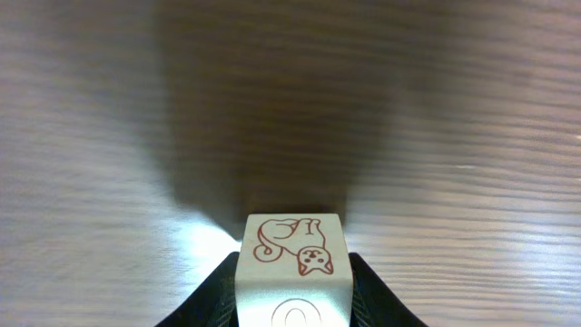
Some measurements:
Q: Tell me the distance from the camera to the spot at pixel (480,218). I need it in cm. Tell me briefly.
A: That's 10.9 cm.
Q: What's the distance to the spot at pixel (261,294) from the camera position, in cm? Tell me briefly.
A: 7.6 cm.
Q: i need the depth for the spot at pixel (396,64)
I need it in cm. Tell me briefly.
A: The depth is 8.4 cm.
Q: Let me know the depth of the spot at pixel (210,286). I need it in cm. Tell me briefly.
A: 7.0 cm, roughly.
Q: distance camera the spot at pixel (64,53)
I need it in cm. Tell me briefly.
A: Close to 7.4 cm.
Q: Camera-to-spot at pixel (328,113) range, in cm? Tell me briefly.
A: Roughly 8.7 cm.
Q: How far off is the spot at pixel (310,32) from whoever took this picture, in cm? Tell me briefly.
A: About 7.8 cm from the camera.
